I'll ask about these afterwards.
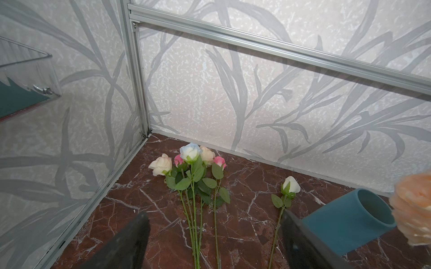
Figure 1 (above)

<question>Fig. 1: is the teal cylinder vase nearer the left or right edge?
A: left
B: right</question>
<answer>B: right</answer>
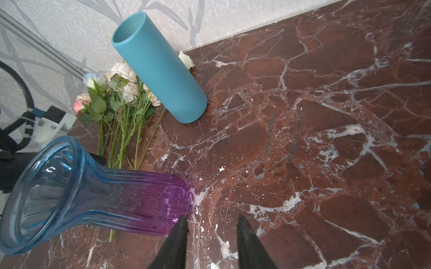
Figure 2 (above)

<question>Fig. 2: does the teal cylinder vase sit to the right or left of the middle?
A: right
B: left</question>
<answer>B: left</answer>
